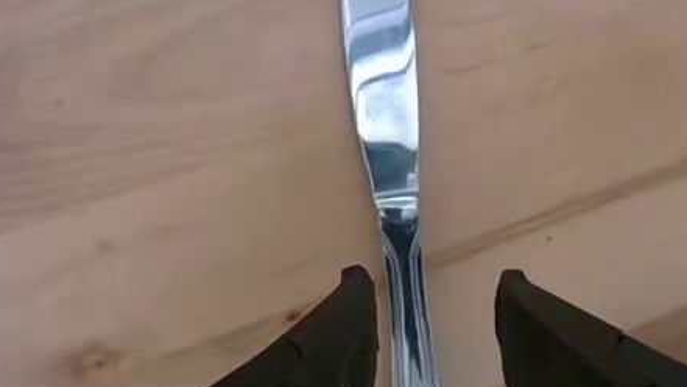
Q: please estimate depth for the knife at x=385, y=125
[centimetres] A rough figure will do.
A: 14 centimetres
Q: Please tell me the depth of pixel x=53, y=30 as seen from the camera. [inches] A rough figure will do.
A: 5 inches
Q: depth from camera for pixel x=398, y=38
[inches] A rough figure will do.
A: 5 inches
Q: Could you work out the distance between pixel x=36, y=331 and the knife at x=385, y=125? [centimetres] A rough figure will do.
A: 11 centimetres
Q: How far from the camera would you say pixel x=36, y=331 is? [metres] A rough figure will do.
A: 0.14 metres
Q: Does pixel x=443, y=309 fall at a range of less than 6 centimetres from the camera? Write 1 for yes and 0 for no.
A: 0
